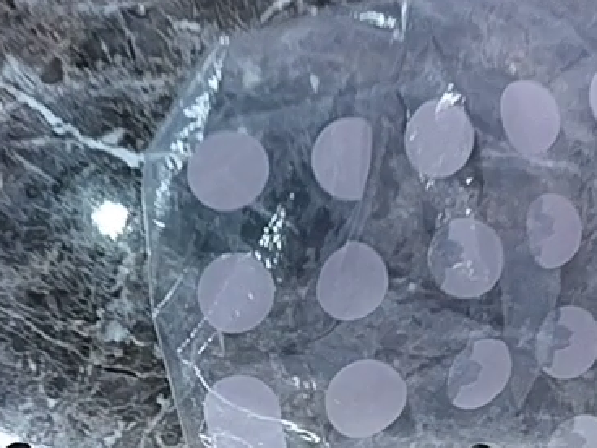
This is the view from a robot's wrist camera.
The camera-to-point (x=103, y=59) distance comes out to 27 centimeters.
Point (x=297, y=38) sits 25 centimeters from the camera.
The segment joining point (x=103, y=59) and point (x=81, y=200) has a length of 8 centimeters.
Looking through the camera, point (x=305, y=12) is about 26 centimeters away.
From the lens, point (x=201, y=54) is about 26 centimeters away.
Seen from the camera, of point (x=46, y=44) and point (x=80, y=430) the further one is point (x=46, y=44).
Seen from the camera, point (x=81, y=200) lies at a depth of 26 centimeters.
